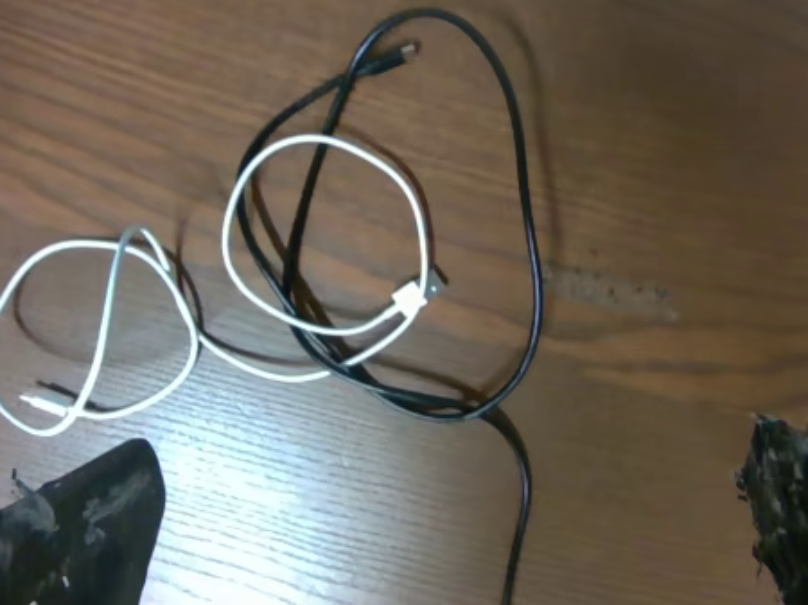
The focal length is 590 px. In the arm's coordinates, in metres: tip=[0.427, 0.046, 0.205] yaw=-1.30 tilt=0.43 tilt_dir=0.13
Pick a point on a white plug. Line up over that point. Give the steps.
White plug: at (412, 295)
Spot straight below the gripper: (411, 344)
Offset right in the picture ≈ 0.000 m
Offset up in the picture ≈ 0.027 m
Picture right, in the arm's axes = (cos(yaw), sin(yaw)) = (cos(-1.30), sin(-1.30)) = (0.267, -0.964)
Picture up, in the arm's axes = (-sin(yaw), cos(yaw)) = (0.964, 0.267)
Move = offset right × picture right + offset up × picture up = 0.000 × (0.267, -0.964) + 0.027 × (0.964, 0.267) = (0.026, 0.007) m
New position = tip + move = (0.427, 0.046) + (0.026, 0.007) = (0.453, 0.053) m
Distance to move = √(0.026² + 0.007²) = 0.027 m
Lined up before the move (within 0.02 m)? 0.027 ≥ 0.02, so no
